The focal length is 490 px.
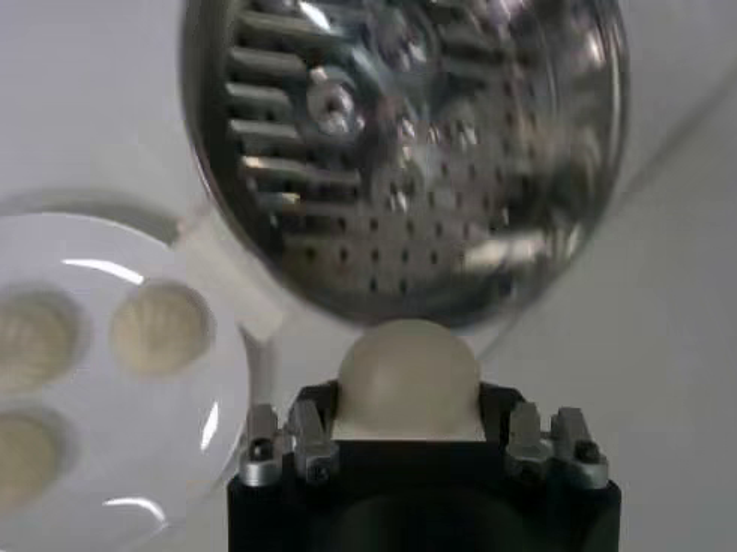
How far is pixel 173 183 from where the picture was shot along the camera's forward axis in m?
0.453

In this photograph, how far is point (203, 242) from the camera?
0.339m

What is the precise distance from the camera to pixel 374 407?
223 millimetres

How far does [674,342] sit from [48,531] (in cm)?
66.5

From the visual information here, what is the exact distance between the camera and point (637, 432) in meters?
0.527

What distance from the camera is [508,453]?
0.150 m

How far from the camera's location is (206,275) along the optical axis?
1.140 ft

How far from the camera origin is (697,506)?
1.739ft

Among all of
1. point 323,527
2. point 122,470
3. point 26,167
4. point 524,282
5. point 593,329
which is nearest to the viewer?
point 323,527

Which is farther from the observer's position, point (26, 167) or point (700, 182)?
point (700, 182)

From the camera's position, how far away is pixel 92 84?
0.425 meters

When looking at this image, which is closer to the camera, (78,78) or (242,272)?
(242,272)

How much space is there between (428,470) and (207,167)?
0.637 feet

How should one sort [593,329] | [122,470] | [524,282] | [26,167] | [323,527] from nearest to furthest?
[323,527]
[524,282]
[26,167]
[122,470]
[593,329]

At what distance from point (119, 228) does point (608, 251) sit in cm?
54.3

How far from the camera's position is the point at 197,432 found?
496 mm

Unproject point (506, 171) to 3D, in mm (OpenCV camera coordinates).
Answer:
(105, -79, 371)

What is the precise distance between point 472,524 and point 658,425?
50.7 cm

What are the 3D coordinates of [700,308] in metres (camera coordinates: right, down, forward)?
(0.363, 0.035, 0.523)

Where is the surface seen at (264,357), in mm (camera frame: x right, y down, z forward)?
(-105, 83, 503)

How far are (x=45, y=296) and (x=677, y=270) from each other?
2.161ft

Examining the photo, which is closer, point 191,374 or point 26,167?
point 26,167

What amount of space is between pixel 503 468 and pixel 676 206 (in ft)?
1.996
